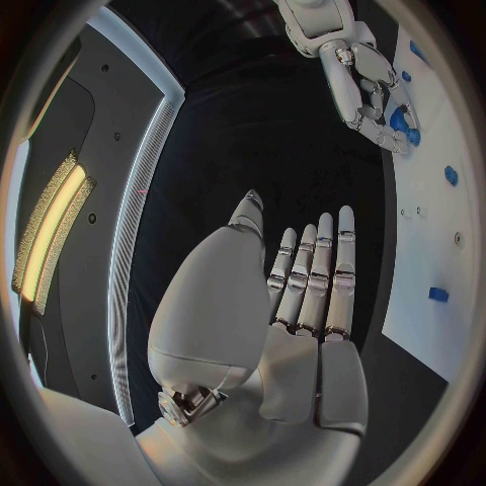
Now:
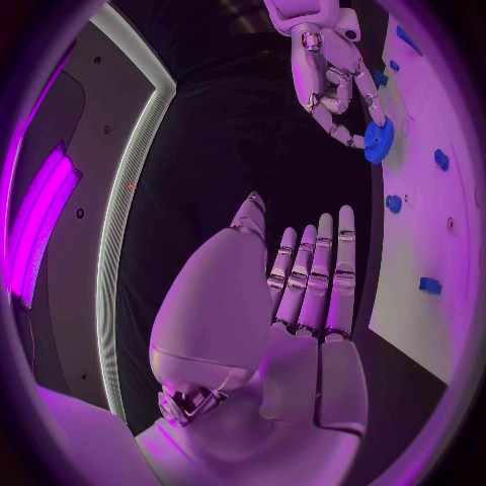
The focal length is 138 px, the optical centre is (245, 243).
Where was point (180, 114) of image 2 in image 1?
[190, 120]
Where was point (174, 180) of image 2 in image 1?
[186, 186]
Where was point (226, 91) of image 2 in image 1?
[234, 96]
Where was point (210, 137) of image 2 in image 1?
[220, 142]
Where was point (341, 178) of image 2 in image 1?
[352, 181]
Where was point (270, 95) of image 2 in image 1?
[279, 99]
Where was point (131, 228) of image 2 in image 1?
[143, 232]
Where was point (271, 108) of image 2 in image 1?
[280, 112]
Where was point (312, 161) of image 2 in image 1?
[322, 165]
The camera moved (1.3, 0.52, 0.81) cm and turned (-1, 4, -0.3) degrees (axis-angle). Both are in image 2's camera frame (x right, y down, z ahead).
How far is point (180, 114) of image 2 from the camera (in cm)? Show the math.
Same point in image 1: (190, 120)
Lens distortion: too large to triangulate
Depth by eye ≈ 100.3 cm
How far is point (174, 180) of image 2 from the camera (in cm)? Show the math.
Same point in image 1: (186, 186)
Lens distortion: too large to triangulate
Depth by eye ≈ 83.0 cm
